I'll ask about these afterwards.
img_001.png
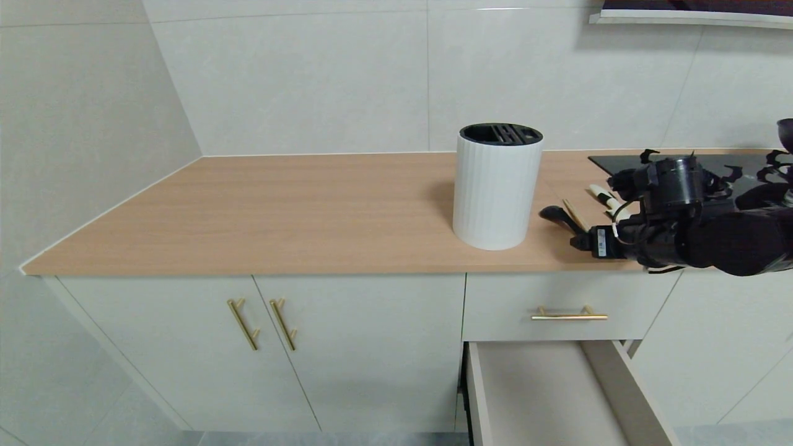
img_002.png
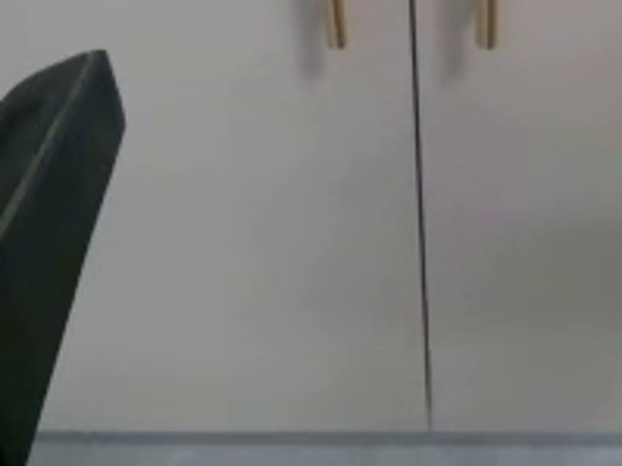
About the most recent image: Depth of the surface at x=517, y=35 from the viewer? 57.8 cm.
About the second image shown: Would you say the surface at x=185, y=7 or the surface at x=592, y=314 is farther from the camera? The surface at x=592, y=314.
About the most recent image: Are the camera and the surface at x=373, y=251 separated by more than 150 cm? No.
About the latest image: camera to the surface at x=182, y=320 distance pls 82.5 cm.
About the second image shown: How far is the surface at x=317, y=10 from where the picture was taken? 57.6 cm.
